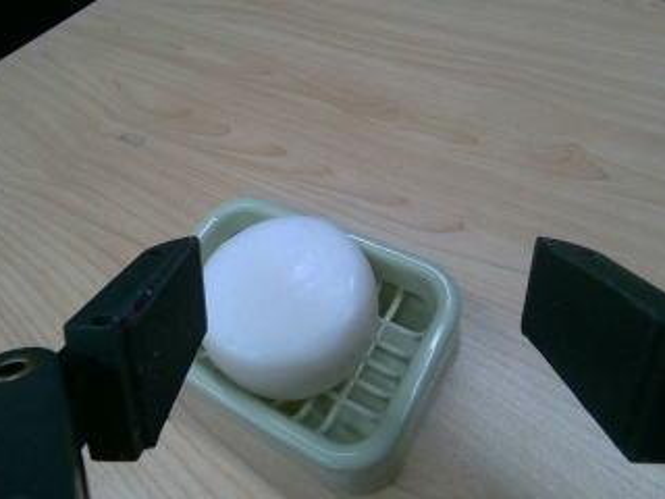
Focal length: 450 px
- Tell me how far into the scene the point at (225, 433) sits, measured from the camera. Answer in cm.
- around 18.2 cm
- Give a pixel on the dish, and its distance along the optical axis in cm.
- (429, 298), 17.2 cm
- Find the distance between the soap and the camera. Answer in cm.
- around 15.2 cm
